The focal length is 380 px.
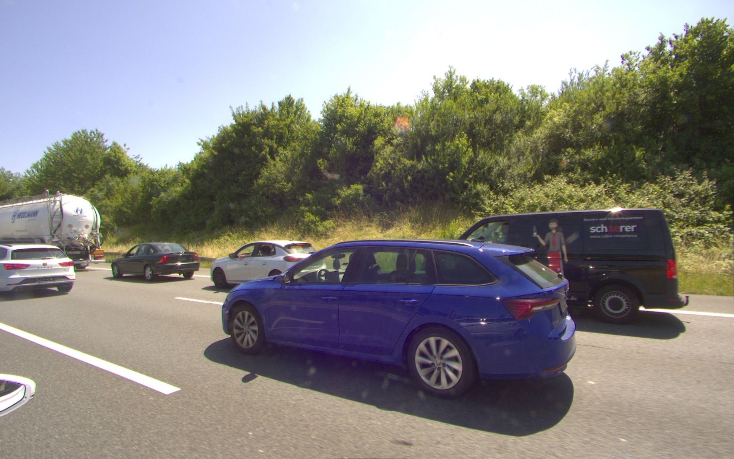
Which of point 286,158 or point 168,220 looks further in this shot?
point 168,220

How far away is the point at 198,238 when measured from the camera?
93.1 ft

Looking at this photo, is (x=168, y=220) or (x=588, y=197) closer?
(x=588, y=197)

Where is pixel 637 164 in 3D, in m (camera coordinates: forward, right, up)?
(17.06, 12.30, 3.14)

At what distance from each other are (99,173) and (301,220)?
126 feet

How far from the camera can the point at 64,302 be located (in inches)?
367

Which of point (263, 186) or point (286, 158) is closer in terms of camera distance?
point (263, 186)

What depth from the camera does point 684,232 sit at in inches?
500

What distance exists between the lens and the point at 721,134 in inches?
684

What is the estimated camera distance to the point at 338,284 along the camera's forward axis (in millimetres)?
4187

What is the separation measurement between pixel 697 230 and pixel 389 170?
16.1 meters

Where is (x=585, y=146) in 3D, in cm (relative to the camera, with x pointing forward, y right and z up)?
(2025, 1178, 468)

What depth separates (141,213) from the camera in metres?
41.1

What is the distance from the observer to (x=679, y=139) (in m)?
17.6

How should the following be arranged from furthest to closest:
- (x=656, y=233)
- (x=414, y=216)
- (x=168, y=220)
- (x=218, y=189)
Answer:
(x=168, y=220) → (x=218, y=189) → (x=414, y=216) → (x=656, y=233)

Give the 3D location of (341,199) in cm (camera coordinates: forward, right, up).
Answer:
(2525, -175, 239)

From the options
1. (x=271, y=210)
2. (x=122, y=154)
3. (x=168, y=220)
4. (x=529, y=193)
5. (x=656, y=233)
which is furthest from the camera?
(x=122, y=154)

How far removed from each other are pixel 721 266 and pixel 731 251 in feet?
5.09

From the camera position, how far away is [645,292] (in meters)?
6.13

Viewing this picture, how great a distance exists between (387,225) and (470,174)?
5.63 m

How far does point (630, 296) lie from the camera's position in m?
6.26

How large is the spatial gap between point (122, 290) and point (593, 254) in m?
12.4

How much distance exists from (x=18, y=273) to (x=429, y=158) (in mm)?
19540
